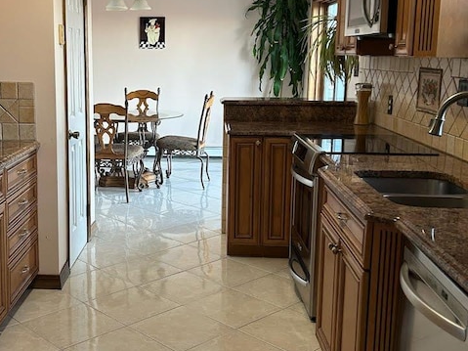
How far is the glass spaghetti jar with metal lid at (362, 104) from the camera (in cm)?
417.2
